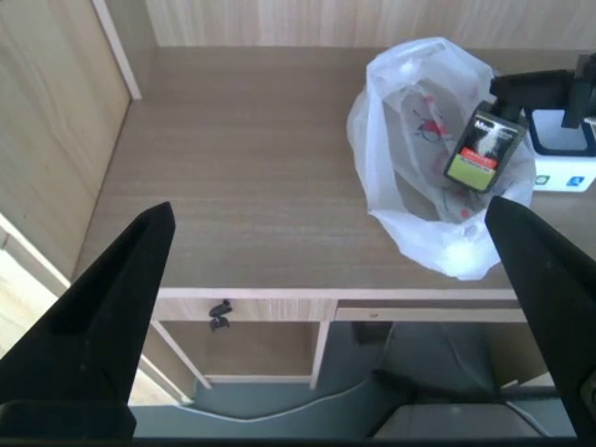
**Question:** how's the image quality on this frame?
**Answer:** a bit soft and low-res

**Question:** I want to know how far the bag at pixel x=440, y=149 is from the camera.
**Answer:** 58.0 cm.

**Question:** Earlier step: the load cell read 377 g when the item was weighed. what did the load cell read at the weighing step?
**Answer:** The load cell read 377 g.

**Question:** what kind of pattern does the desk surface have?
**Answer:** It has a fine, streaky wood-grain pattern.

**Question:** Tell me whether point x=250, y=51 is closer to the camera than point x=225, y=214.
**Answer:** No.

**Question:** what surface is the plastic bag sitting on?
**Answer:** a brownish wood-grain desktop

